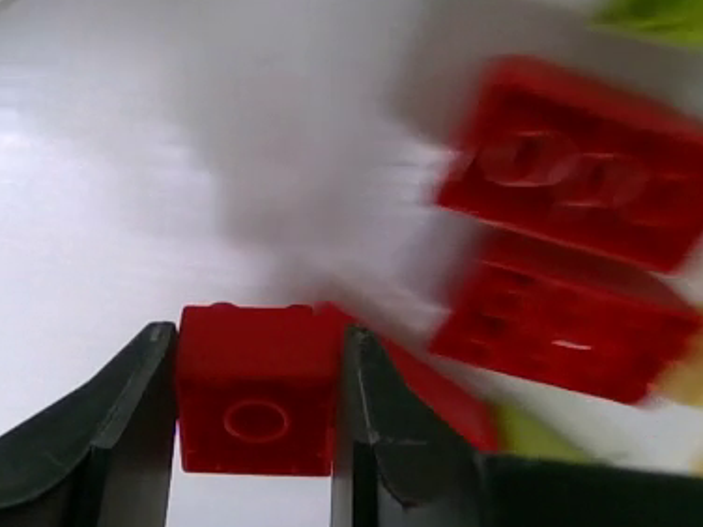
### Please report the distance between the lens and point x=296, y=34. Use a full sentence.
The camera sees point x=296, y=34 at a depth of 15.7 centimetres.

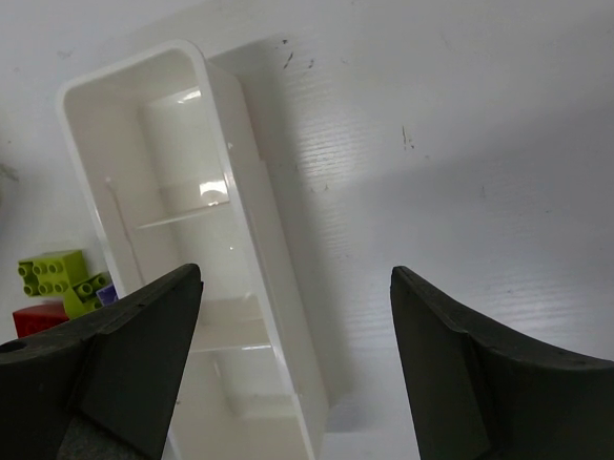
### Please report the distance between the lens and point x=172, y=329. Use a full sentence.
The camera sees point x=172, y=329 at a depth of 12.1 centimetres.

